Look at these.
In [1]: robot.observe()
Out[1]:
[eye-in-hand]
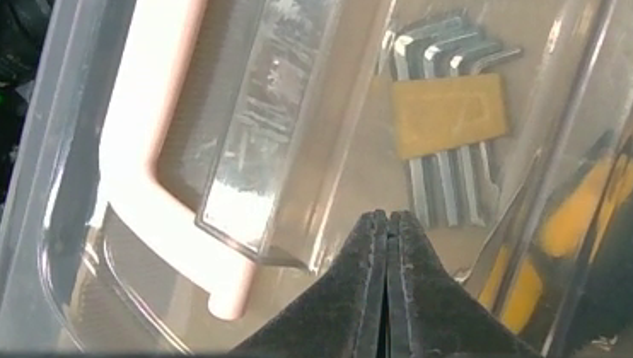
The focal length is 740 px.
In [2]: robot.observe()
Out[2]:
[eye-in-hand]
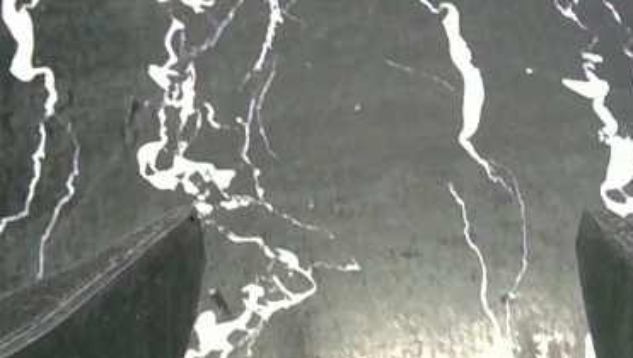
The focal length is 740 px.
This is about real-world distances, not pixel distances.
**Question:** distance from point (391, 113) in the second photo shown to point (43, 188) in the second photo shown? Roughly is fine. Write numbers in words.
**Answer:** Eleven centimetres

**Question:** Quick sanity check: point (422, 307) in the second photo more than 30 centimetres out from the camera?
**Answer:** No

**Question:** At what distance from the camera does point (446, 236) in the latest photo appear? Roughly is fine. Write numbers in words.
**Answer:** Twenty-one centimetres

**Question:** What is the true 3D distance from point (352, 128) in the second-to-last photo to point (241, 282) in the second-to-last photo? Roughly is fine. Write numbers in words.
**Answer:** Four centimetres

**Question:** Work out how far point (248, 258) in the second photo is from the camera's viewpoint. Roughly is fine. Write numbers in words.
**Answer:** Twenty-two centimetres

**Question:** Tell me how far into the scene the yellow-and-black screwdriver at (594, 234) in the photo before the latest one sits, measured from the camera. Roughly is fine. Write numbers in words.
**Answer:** Eighteen centimetres

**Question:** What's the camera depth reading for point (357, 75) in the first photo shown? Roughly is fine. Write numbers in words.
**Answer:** Seventeen centimetres

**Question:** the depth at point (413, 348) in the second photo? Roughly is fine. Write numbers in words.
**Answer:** Twenty centimetres

